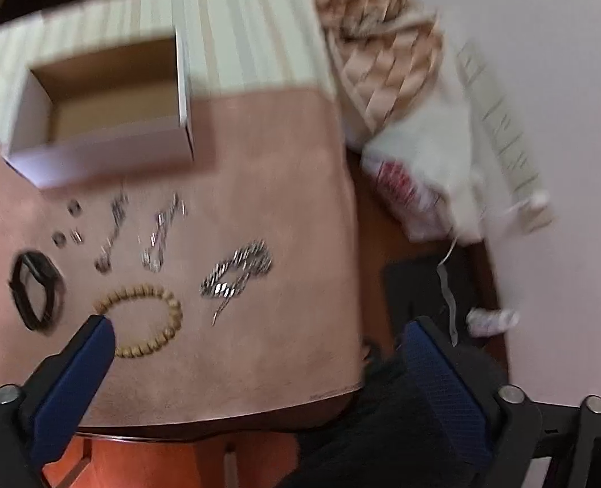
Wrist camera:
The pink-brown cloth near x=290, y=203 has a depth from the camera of 13.1 in.
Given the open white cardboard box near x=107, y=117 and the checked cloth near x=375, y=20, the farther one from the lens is the checked cloth.
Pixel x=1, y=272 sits 10.4 in from the camera.
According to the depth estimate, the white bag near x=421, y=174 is 25.6 in from the camera.
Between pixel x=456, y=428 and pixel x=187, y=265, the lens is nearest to pixel x=456, y=428.
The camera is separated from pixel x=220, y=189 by 12.8 in.
